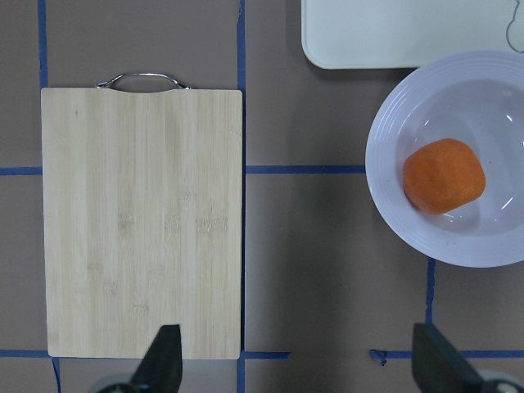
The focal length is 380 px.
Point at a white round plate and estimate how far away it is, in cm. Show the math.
Pixel: (464, 97)
Endpoints: (444, 58), (444, 261)
Apparent span = 261 - 58 = 203 px
True span ~ 23.0 cm
Distance from the camera = focal length * true span / apparent span = 380 * 23.0 / 203 = 43.1 cm
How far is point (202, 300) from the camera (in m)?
0.461
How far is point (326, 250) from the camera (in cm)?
47.4
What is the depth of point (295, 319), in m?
0.480
